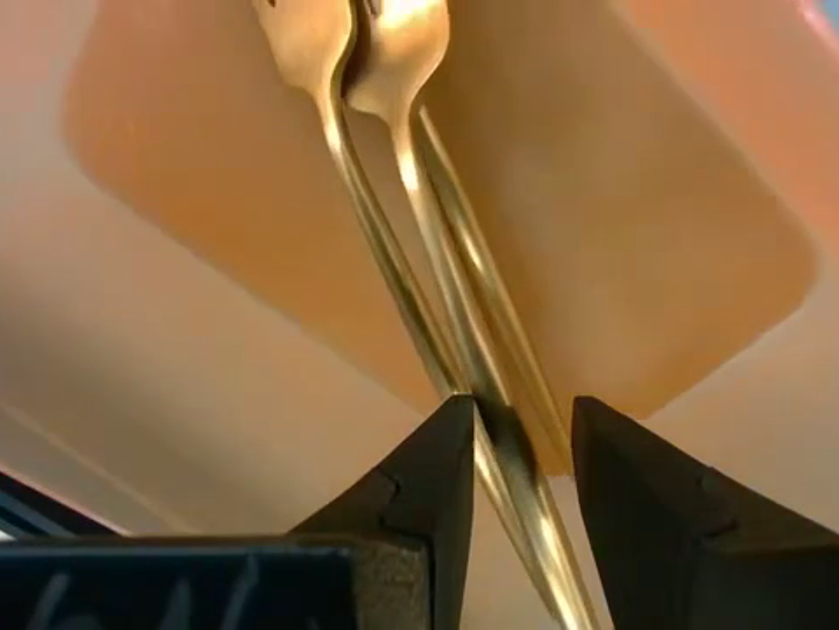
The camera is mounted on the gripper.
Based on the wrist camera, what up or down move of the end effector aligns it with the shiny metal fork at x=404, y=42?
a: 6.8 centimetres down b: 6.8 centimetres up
b: 6.8 centimetres up
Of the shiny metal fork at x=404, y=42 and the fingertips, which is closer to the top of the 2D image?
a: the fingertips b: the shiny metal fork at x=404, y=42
b: the shiny metal fork at x=404, y=42
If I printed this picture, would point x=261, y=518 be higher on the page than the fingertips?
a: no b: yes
a: no
